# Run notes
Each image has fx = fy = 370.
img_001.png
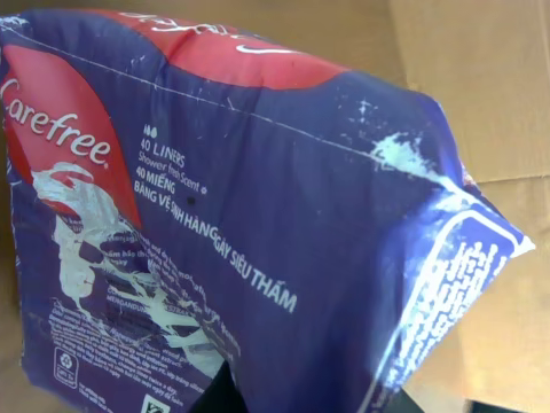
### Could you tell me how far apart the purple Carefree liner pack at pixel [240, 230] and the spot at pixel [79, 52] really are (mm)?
60 mm

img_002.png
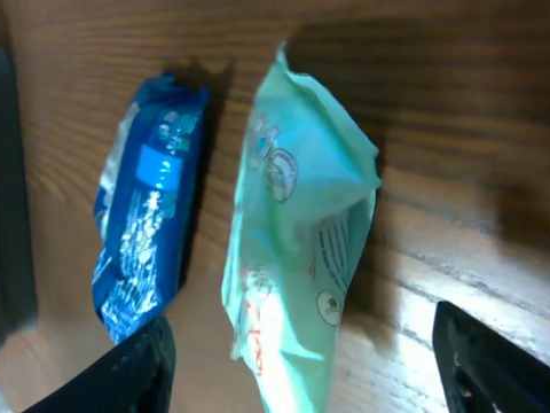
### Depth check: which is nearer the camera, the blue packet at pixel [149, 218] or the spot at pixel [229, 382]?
the blue packet at pixel [149, 218]

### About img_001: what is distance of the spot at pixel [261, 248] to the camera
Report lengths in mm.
67 mm

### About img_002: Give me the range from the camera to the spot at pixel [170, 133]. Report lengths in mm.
167 mm

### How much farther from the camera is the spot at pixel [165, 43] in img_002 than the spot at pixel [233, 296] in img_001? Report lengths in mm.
132 mm

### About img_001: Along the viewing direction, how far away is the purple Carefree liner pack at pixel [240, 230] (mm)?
70 mm

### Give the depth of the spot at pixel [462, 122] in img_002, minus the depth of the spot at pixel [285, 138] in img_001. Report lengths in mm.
41 mm

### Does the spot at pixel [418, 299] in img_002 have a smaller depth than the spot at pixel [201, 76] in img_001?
no

